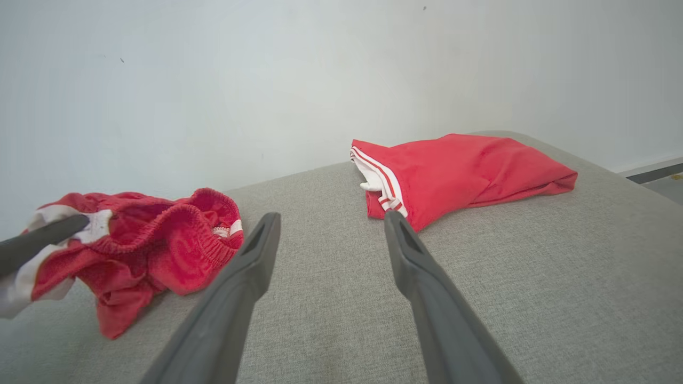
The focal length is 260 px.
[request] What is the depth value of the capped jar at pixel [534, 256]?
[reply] can't see any capped jar
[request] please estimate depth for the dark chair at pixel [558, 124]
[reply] not in the image
